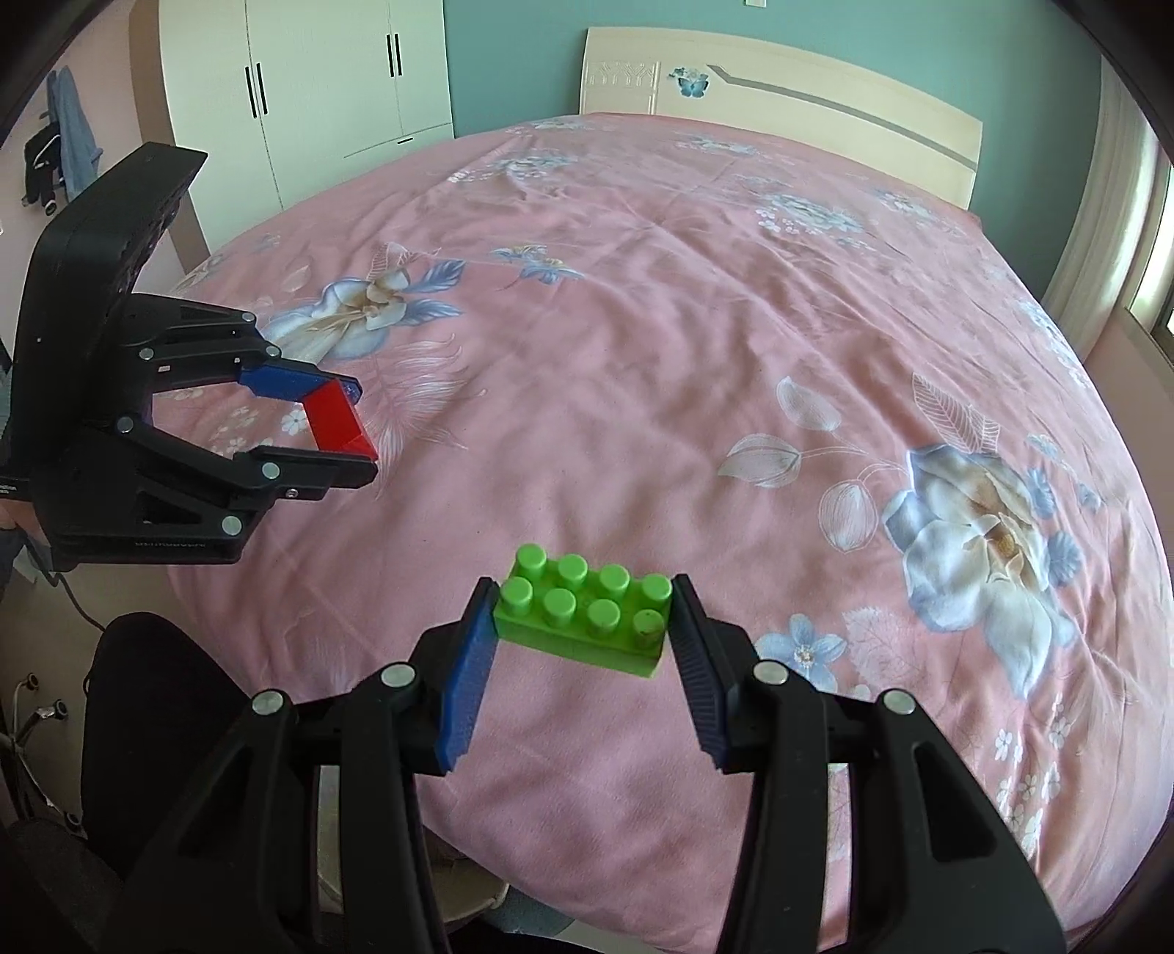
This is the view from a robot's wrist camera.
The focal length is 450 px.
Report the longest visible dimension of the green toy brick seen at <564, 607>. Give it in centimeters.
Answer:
4.0
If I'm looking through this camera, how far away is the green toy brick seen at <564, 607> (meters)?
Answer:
0.101
